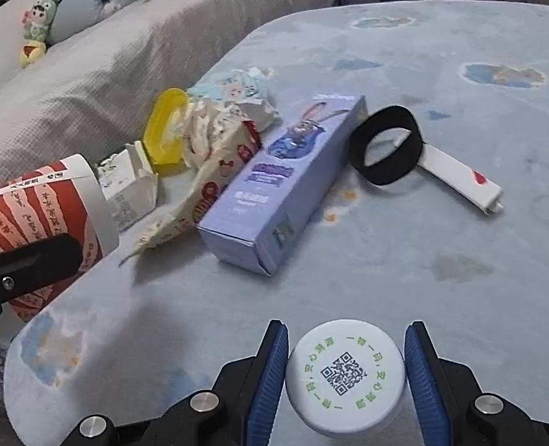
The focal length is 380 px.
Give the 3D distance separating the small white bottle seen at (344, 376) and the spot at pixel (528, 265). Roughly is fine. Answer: 127 mm
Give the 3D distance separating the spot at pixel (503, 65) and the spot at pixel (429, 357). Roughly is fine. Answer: 342 mm
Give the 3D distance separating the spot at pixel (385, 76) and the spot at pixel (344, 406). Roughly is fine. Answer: 324 mm
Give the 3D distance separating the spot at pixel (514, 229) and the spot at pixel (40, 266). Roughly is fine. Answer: 233 mm
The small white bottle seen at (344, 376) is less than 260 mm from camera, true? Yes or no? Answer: yes
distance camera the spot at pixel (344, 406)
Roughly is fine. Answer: 102 mm
